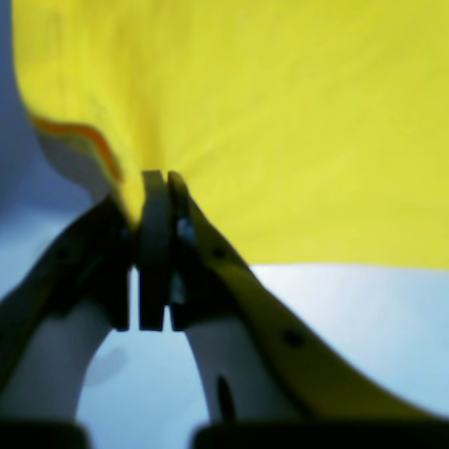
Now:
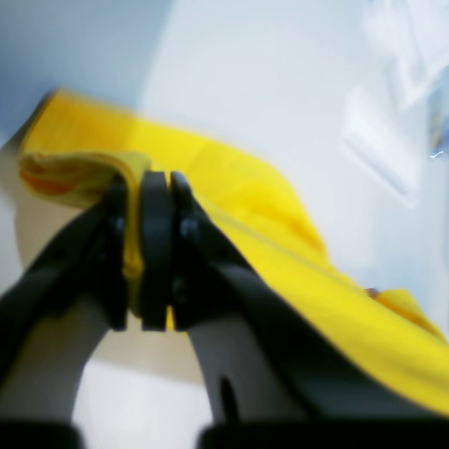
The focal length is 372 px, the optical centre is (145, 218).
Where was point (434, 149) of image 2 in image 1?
out of view
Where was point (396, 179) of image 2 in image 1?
out of view
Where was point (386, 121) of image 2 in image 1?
out of view
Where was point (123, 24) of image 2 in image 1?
out of view
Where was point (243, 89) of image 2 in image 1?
out of view
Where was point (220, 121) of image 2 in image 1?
out of view
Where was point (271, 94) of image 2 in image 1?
out of view
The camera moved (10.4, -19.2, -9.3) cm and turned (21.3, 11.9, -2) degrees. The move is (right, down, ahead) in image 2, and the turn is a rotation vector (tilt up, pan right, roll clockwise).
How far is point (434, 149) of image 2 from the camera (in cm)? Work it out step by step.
Same point in image 1: out of view, so can't triangulate
Depth ≈ 61.2 cm
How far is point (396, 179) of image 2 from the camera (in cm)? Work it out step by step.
Same point in image 1: out of view, so can't triangulate
Depth ≈ 54.1 cm
